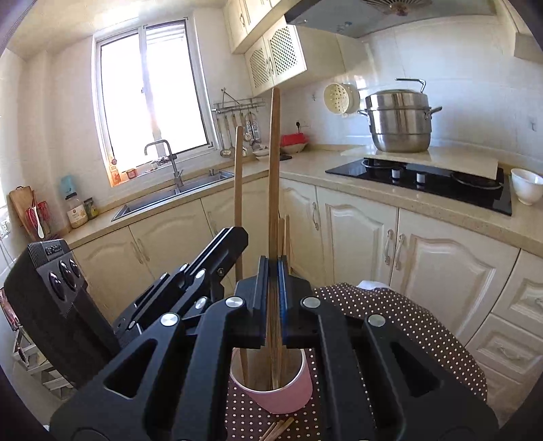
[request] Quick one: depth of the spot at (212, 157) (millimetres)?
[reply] 1594 millimetres
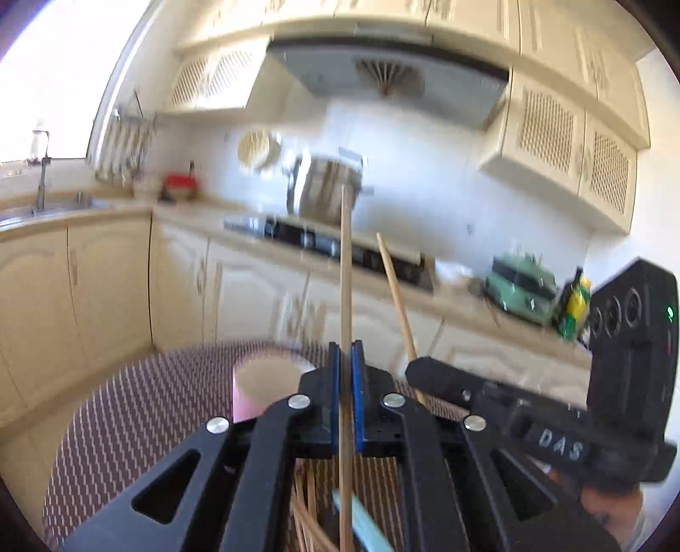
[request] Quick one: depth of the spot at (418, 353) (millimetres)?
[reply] 740 millimetres
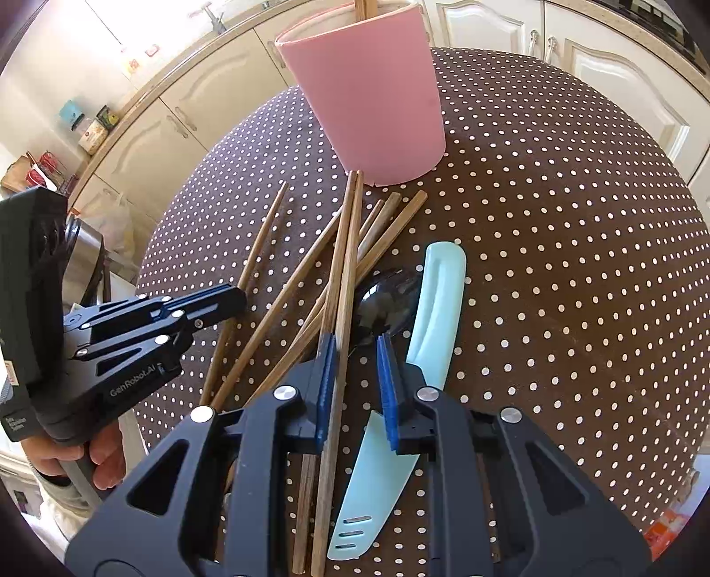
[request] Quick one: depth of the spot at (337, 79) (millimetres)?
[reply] 111 millimetres
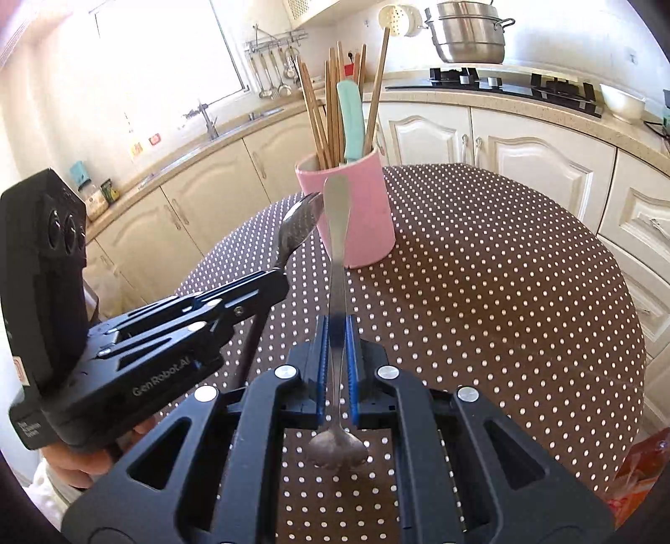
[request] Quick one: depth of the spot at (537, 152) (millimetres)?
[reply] 437 millimetres
